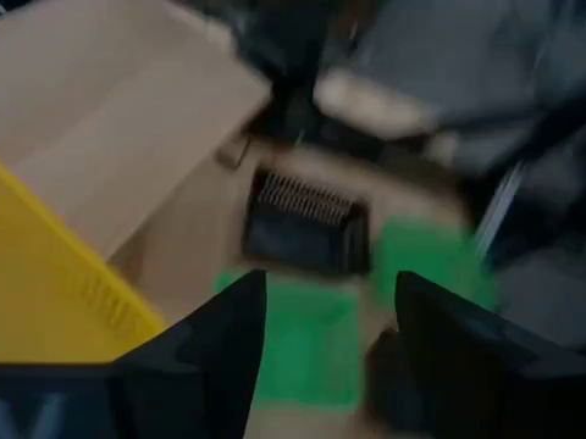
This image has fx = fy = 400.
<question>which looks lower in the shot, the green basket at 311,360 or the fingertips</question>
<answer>In the shot, the green basket at 311,360 appears lower than the fingertips.</answer>
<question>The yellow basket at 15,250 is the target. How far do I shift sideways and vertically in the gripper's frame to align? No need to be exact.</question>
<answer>It's 178 millimeters to the left and 37 millimeters down.</answer>
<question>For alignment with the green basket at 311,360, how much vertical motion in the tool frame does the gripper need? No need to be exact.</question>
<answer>Estimate: 231 millimeters down.</answer>
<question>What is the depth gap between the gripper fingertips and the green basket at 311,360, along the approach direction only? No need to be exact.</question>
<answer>Approximately 256 millimeters.</answer>
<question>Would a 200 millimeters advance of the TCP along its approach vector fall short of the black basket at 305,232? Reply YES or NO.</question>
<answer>YES</answer>
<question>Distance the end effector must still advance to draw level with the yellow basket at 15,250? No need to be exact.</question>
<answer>112 millimeters.</answer>
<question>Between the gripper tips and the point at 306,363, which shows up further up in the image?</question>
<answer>The gripper tips are further up in the image.</answer>
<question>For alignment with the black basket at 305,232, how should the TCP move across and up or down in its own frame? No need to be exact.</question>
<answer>The sideways and vertical offset from the gripper's axis to the black basket at 305,232 is 7 millimeters to the left and 126 millimeters down.</answer>
